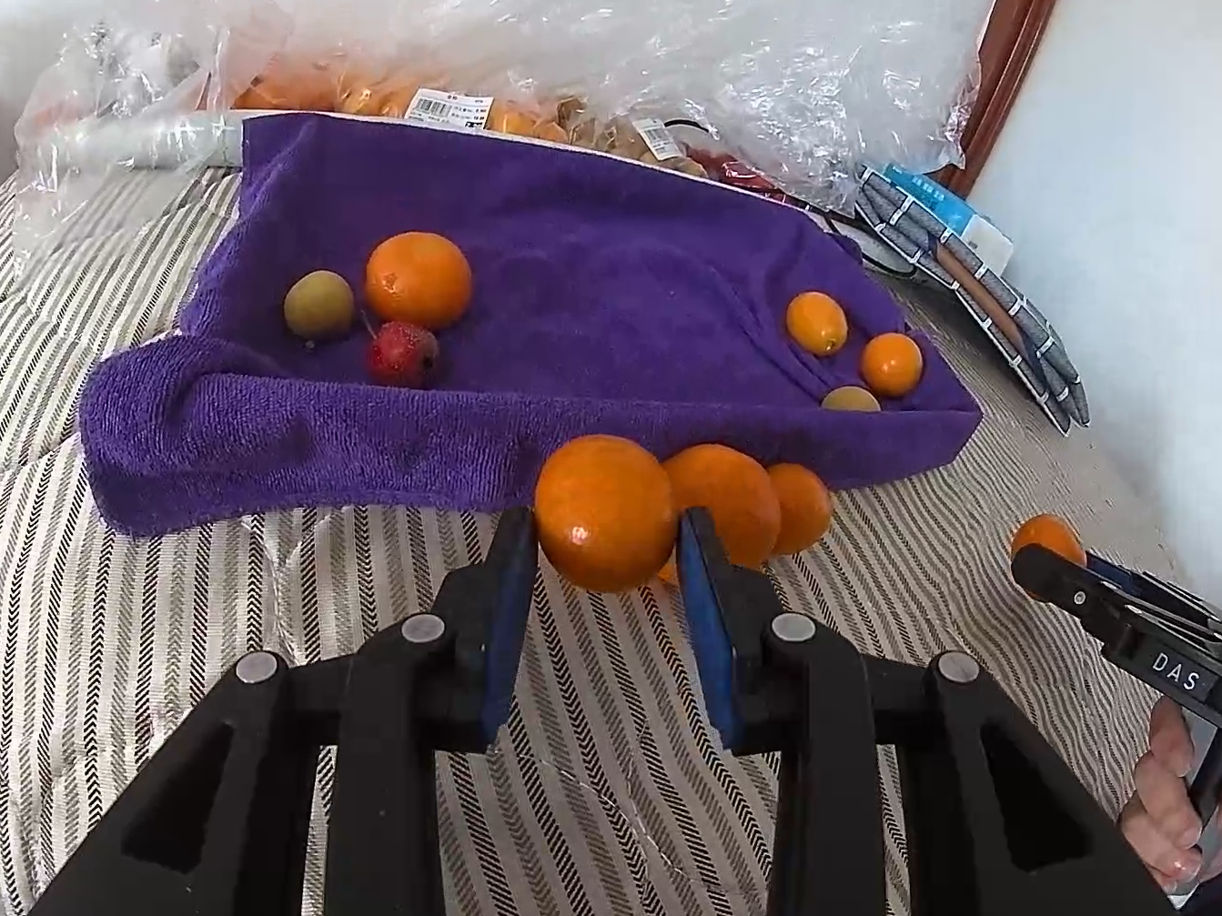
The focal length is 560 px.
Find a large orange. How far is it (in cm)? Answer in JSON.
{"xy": [601, 498], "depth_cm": 10.8}
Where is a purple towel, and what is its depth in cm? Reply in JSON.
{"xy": [631, 293], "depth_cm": 26.7}
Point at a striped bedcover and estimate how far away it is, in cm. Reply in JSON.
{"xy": [647, 834], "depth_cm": 10.0}
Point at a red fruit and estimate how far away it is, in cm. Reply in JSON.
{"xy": [404, 350], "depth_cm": 16.6}
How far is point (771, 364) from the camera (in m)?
0.261
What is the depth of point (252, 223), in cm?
16.6
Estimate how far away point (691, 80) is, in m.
0.397
